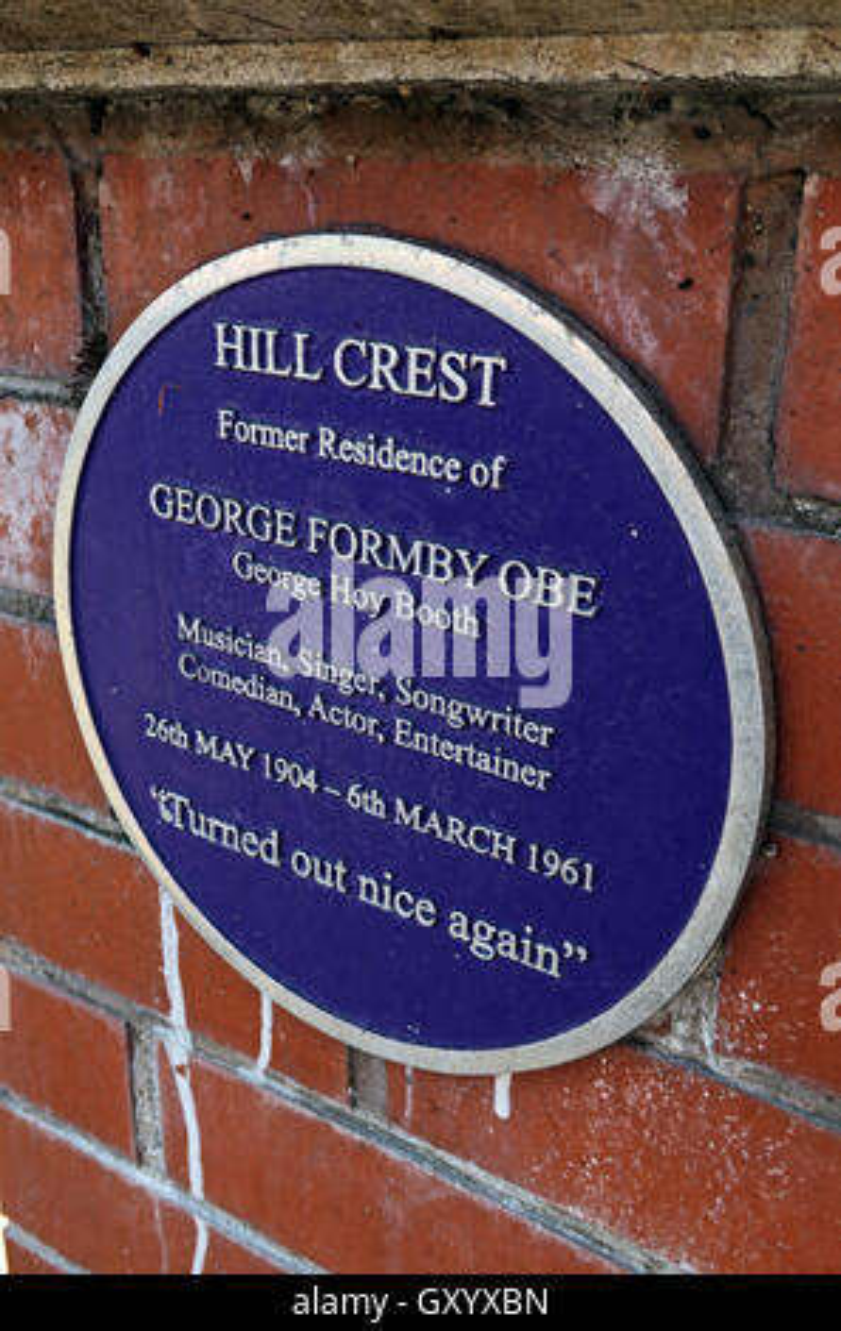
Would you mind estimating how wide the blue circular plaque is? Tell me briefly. 28 centimetres wide.
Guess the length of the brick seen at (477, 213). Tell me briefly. 19 centimetres.
